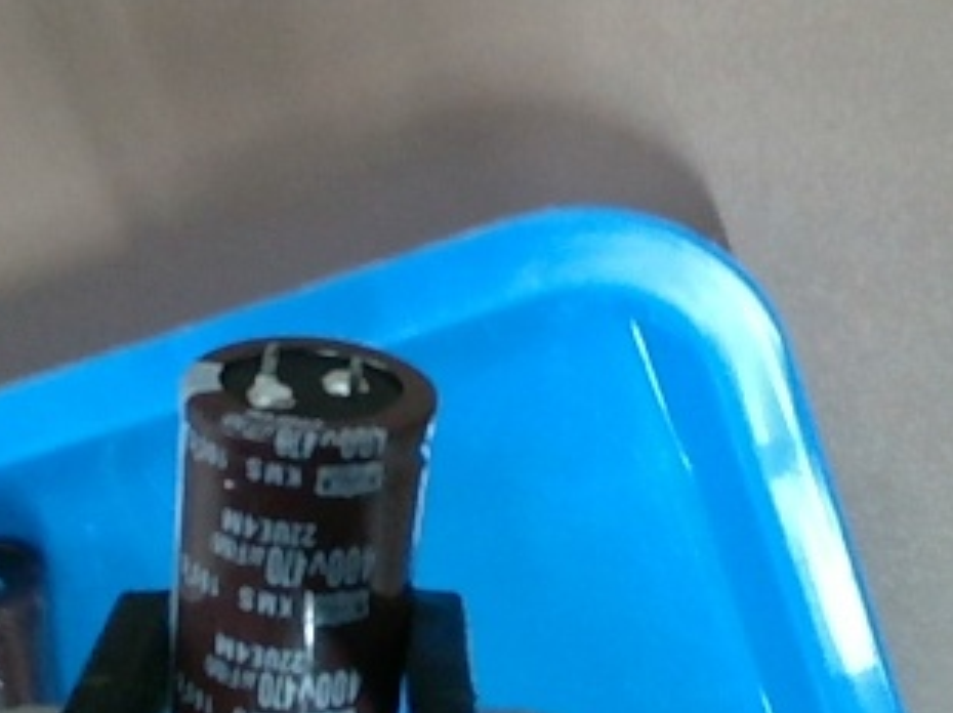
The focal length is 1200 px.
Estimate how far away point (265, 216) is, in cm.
23.9
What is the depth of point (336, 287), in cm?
20.6
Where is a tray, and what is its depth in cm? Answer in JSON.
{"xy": [634, 523], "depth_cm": 24.7}
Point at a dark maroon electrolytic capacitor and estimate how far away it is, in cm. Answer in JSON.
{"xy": [305, 431], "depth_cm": 13.2}
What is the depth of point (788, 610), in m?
0.219
